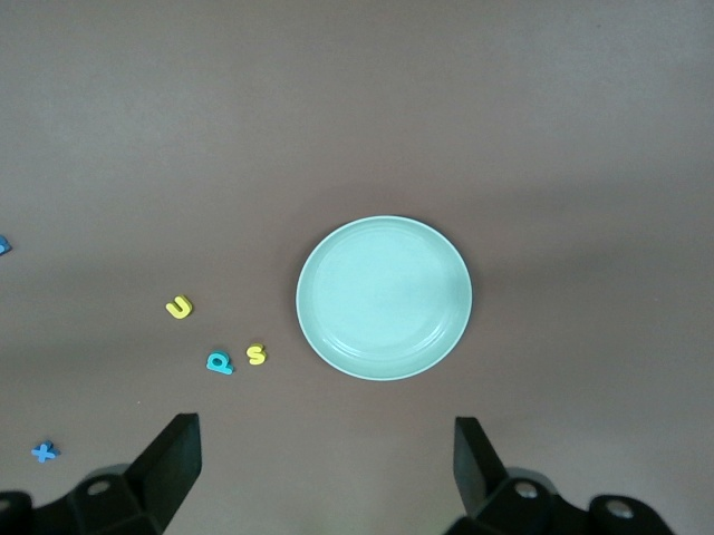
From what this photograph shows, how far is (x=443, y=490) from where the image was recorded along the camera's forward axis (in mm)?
594

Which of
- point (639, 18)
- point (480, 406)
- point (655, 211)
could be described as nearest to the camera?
point (639, 18)

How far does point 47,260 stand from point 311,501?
0.456 m

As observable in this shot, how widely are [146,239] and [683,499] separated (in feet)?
2.591

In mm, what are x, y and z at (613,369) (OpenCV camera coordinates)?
(320, 127, 541)

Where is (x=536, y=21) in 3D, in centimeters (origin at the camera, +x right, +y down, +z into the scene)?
(17.6, -24.7, 42.7)

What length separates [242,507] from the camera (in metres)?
0.599

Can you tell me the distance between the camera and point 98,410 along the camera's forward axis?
551 mm

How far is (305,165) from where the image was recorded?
46.5 centimetres

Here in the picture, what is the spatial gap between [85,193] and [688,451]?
32.42 inches

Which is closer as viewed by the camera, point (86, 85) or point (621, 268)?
point (86, 85)

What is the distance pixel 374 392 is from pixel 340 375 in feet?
0.162

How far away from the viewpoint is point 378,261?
1.620 feet

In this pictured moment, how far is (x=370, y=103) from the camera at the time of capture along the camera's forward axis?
447 millimetres

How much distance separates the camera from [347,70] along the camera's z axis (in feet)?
1.437

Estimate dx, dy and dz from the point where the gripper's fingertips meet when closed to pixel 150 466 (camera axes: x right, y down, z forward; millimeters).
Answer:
(-46, -7, -48)

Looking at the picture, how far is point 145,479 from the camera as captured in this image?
0.113 metres

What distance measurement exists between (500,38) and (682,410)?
520 millimetres

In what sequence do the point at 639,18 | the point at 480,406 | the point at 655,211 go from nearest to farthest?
1. the point at 639,18
2. the point at 655,211
3. the point at 480,406

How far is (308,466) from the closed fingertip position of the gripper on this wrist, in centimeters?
46.9

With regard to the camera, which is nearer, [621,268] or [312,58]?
[312,58]

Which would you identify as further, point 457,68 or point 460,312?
point 460,312

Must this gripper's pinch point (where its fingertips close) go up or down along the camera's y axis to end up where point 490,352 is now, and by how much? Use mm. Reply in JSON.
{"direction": "down", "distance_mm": 44}

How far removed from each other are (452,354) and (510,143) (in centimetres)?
25.6

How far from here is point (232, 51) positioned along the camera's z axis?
0.432 metres

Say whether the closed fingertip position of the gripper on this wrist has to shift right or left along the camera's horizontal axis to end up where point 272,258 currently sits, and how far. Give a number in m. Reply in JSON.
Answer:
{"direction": "left", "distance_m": 0.089}

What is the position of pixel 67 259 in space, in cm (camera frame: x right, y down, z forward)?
(-33.6, -1.2, 49.2)
